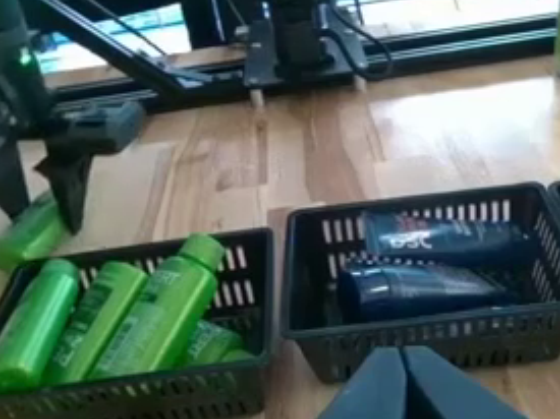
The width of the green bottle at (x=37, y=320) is 2.6 cm.
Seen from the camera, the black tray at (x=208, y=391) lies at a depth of 32.0 cm.
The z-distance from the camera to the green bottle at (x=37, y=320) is 33.8 cm.
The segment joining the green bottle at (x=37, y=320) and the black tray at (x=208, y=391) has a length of 9.9 cm.
